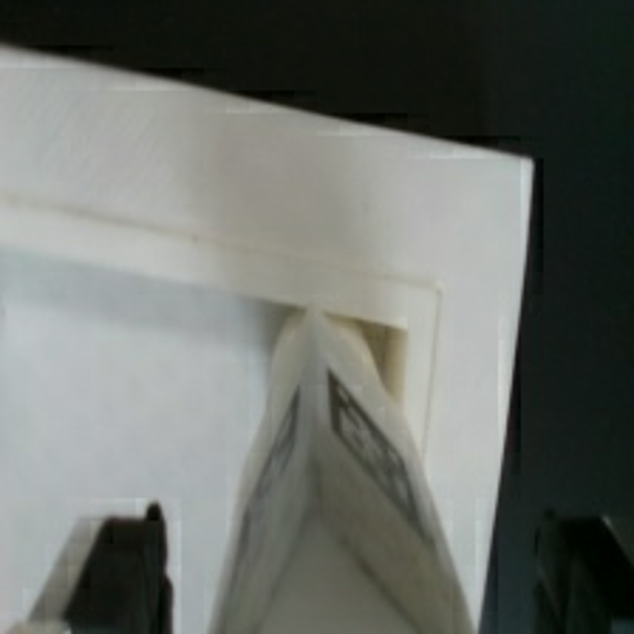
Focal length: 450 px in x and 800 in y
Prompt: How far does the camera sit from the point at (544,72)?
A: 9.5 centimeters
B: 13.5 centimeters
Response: B

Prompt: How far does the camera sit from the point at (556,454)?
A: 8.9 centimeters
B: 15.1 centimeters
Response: B

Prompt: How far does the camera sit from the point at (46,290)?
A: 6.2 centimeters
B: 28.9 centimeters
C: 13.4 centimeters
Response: C

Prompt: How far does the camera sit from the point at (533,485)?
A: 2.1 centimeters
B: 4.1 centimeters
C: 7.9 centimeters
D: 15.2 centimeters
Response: D

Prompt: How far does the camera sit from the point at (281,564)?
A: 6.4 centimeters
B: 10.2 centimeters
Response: A

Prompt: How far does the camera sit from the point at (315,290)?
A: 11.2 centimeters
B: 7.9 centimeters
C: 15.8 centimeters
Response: A

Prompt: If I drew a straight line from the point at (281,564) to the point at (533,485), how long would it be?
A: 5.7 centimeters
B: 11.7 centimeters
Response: B

